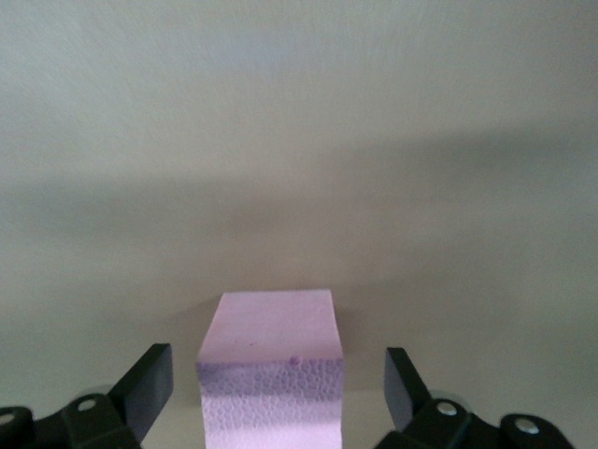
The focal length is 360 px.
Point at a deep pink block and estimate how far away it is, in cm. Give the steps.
Pixel: (271, 360)
Endpoints: (197, 369), (343, 369)
Apparent size = 343 - 197 = 146 px
Actual size ≈ 5.8 cm
Distance from the camera = focal length · actual size / apparent size = 360 · 5.8 / 146 = 14.3 cm
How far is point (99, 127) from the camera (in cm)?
16.8
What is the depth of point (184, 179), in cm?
17.8
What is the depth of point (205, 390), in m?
0.15
